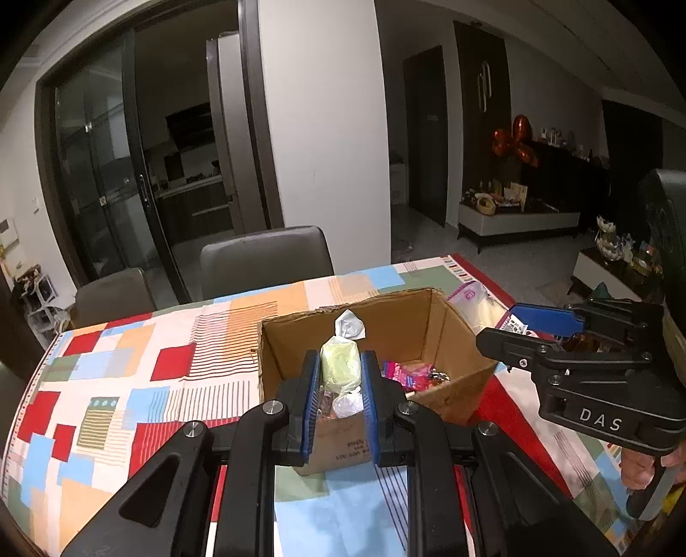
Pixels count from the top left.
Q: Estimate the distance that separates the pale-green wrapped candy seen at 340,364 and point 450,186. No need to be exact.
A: Around 283 cm.
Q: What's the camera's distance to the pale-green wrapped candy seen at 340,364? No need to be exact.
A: Around 12 cm.
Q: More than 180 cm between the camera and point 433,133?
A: Yes.
